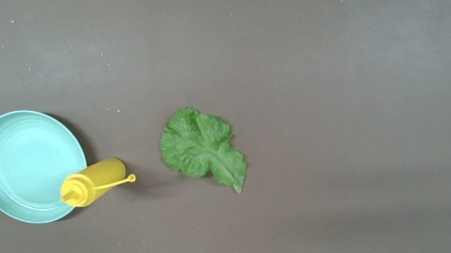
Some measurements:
If we cropped this photo down to only its left half, would the mint-green plate seen at (27, 152) still be in it?
Yes.
If this image were projected onto a thin screen and watched from behind the screen, would the yellow squeeze bottle seen at (87, 184) appear to the right or left of the green lettuce leaf seen at (195, 147)?
Right.
To slide the yellow squeeze bottle seen at (87, 184) horizontally in the image until it touches the green lettuce leaf seen at (195, 147), which way does the yellow squeeze bottle seen at (87, 184) move, left or right?
Right.
